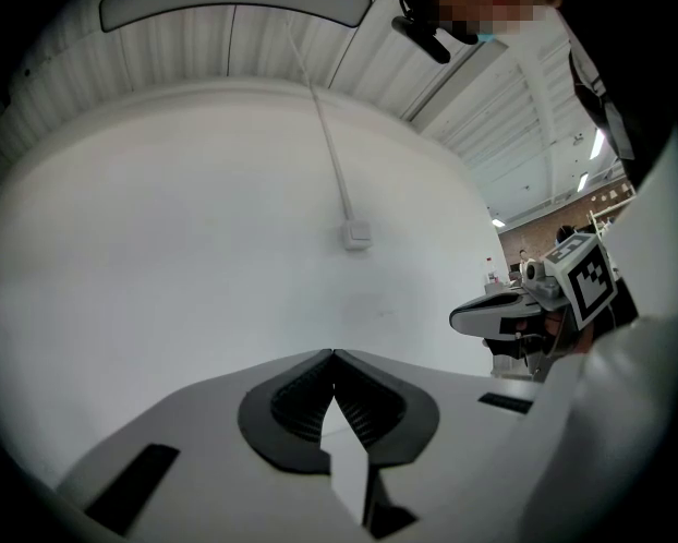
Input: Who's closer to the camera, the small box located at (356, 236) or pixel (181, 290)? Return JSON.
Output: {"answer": "pixel (181, 290)"}
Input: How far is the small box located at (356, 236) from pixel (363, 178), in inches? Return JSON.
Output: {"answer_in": 12.6}
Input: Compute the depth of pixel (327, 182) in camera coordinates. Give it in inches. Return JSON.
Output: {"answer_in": 21.7}
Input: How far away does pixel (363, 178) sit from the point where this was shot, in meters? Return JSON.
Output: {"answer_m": 0.634}
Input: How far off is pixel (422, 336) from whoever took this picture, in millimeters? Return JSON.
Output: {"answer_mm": 573}
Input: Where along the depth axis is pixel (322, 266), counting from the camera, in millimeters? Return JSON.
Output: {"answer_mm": 473}
